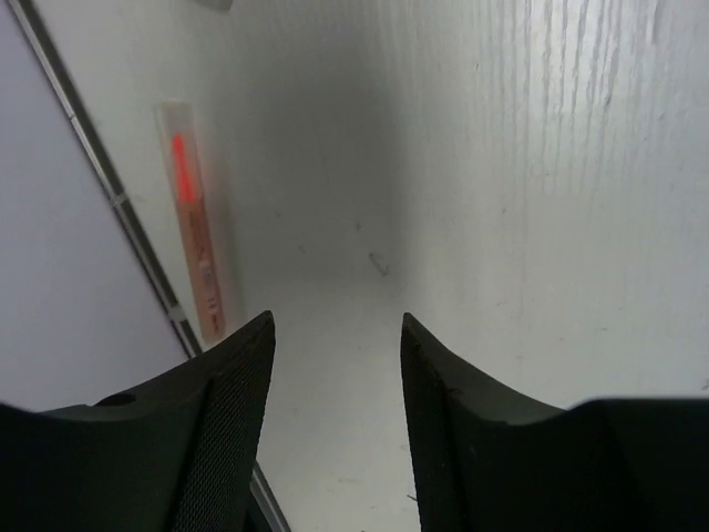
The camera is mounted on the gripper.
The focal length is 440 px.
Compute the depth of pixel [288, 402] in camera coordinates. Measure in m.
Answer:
0.249 metres
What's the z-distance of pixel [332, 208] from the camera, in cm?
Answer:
18.2 centimetres
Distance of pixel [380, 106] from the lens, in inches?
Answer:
6.2 inches
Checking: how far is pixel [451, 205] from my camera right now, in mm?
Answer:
173 millimetres
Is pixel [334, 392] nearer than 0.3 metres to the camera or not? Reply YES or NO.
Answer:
YES
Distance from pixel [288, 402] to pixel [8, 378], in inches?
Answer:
7.3 inches
